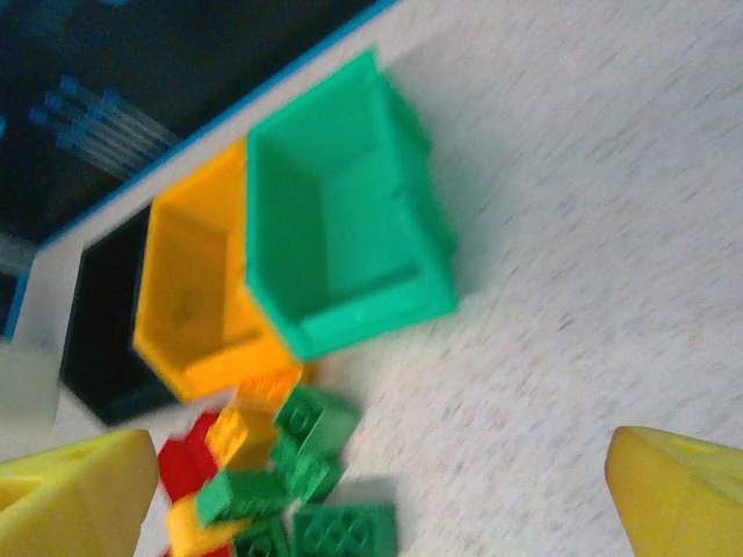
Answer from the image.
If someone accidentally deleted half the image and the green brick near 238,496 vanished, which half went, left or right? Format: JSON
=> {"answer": "left"}
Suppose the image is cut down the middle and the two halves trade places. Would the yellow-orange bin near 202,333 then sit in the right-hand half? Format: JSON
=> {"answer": "yes"}
